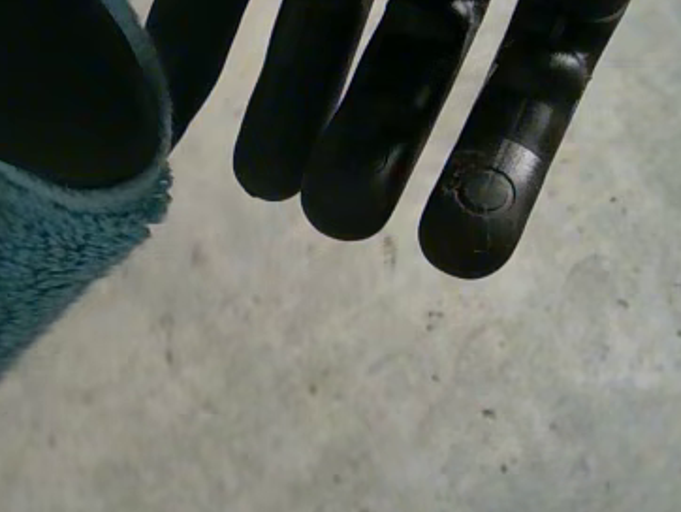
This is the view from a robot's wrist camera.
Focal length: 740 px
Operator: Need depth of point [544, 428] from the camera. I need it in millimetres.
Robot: 711 mm.
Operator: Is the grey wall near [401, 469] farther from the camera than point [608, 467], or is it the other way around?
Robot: Point [608, 467].
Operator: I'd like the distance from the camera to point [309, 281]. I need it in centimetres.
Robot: 60.3 cm.
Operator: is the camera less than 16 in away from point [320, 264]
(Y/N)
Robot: N.
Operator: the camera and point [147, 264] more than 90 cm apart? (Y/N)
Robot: N.
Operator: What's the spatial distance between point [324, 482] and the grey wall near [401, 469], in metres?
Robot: 0.074 m.
